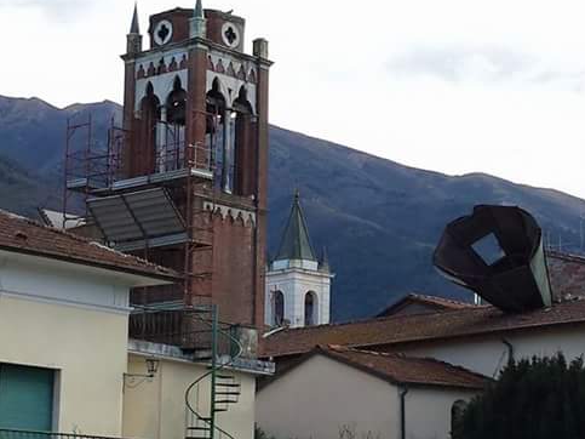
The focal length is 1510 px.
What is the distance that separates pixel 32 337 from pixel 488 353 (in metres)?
18.2

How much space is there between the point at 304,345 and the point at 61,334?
20.7 metres

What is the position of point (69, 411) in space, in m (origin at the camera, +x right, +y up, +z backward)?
(-3.97, -3.42, -26.88)

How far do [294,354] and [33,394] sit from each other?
1870cm

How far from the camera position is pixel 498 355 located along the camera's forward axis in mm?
41260

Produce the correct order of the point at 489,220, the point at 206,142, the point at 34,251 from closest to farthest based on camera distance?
the point at 34,251, the point at 489,220, the point at 206,142

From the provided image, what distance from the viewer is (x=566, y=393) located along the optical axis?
3085 cm

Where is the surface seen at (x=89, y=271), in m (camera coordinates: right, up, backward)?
(-3.66, -0.93, -27.17)

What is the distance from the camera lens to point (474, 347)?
41867 mm

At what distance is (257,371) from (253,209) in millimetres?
19297

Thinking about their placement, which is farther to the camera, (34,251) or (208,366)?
(208,366)

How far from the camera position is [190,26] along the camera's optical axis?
5231 centimetres

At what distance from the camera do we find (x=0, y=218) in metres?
27.1

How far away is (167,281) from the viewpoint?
28.3 meters

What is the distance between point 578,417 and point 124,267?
9.95m

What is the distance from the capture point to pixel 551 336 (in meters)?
40.3

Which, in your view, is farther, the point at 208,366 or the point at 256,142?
the point at 256,142

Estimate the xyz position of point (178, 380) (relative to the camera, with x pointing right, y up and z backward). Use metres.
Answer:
(-2.39, -3.37, -31.59)

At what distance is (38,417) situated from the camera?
26.6 m

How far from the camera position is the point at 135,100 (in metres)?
53.4

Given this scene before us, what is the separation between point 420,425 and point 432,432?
0.39 meters

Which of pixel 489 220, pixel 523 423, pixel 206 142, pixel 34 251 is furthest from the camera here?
pixel 206 142

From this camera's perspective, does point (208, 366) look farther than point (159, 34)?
No
